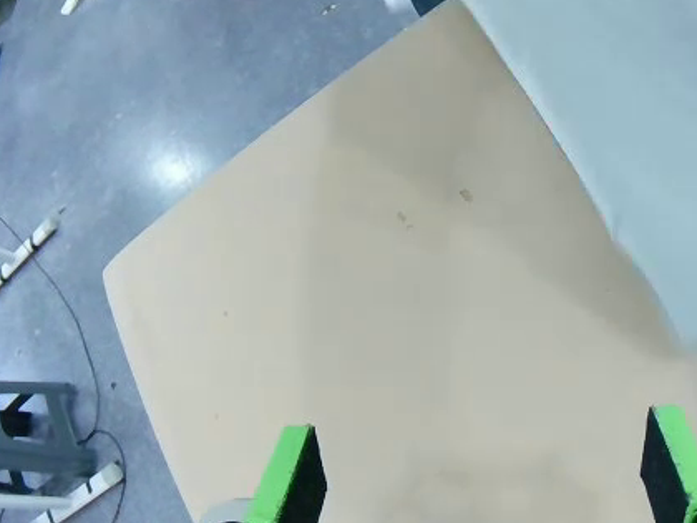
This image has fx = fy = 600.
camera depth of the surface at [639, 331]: 16 in
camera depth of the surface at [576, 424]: 16 in
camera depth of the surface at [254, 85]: 71 in
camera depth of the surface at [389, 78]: 22 in
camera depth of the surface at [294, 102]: 68 in
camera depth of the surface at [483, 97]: 20 in
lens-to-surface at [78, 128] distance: 85 in
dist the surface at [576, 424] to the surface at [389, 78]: 14 in
